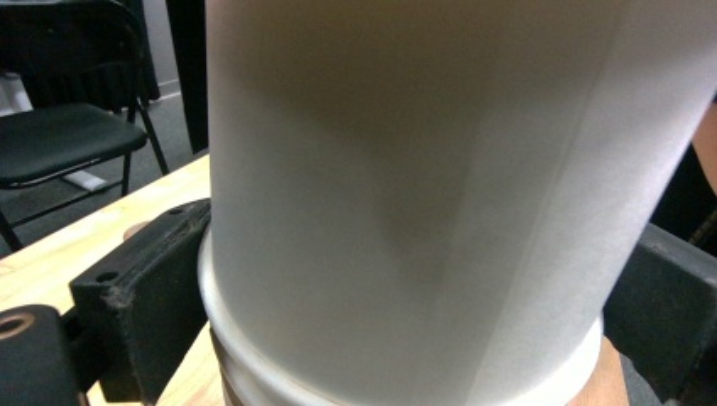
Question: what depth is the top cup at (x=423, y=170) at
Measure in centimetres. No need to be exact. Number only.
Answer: 4

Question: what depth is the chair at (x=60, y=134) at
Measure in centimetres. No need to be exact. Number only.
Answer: 103

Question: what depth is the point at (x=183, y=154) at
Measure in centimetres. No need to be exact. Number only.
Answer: 190

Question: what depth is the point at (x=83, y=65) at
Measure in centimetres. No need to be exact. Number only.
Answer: 90

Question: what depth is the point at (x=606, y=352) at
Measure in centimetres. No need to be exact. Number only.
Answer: 35

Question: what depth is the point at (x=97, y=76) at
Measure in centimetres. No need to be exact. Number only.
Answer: 180

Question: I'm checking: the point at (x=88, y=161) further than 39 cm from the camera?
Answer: yes

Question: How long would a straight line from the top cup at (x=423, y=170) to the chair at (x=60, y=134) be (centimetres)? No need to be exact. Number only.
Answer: 133

